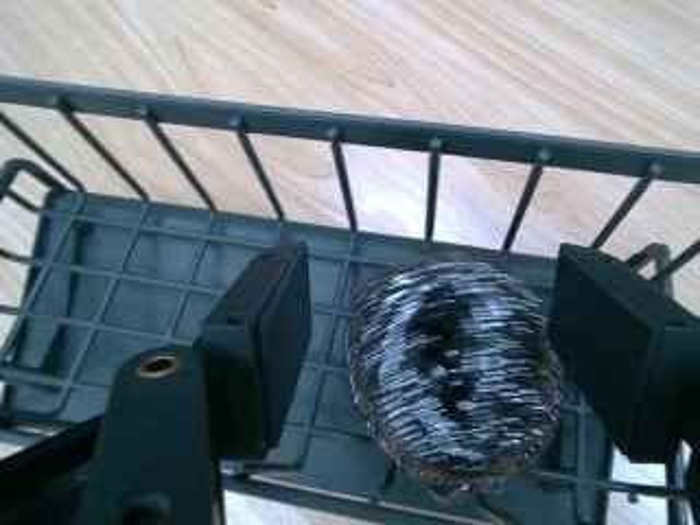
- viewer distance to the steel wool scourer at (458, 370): 0.094 m.
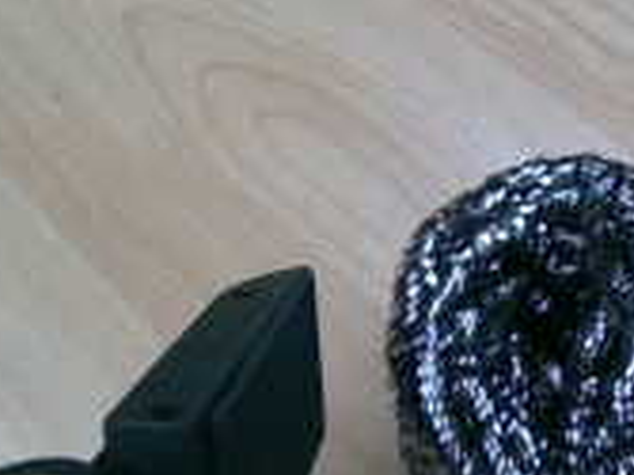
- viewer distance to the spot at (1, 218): 0.184 m.
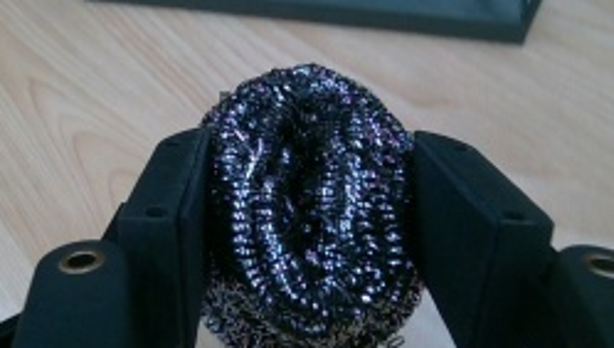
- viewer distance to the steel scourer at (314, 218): 0.095 m.
